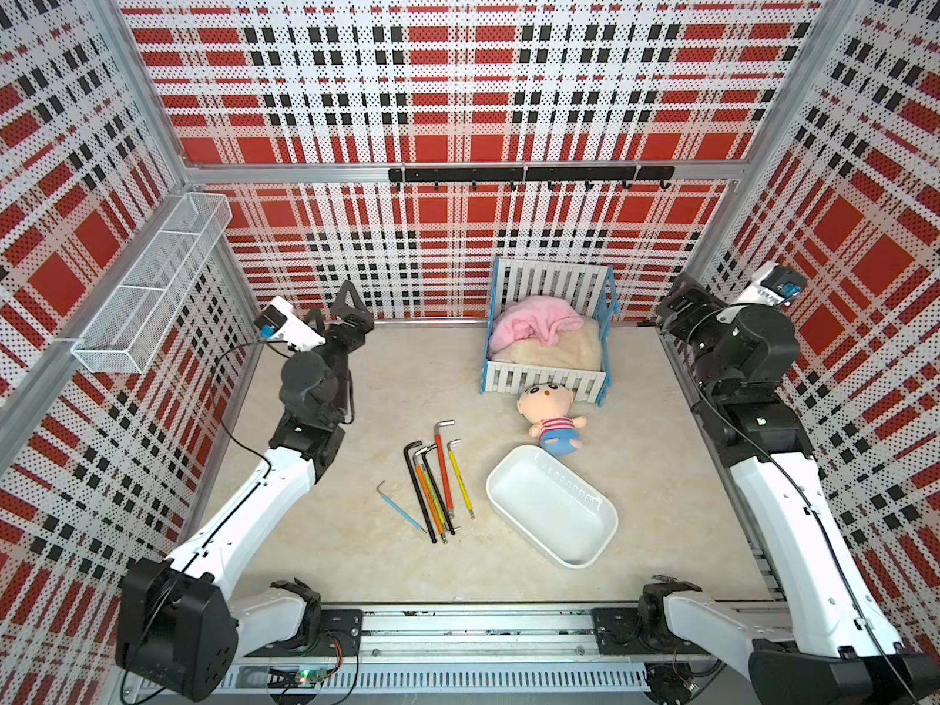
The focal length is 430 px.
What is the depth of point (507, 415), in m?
1.052
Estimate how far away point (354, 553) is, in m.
0.839
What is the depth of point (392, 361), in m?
1.158
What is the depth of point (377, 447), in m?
0.989
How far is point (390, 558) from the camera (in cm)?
83.7
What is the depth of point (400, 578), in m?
0.815
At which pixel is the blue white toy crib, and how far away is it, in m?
(546, 331), 1.023 m
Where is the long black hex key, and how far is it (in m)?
(406, 450), 0.975 m
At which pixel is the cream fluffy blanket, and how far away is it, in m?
(579, 346), 1.063 m
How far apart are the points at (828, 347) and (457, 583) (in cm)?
78.1
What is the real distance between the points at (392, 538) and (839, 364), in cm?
85.8
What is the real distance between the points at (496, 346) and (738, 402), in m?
0.626
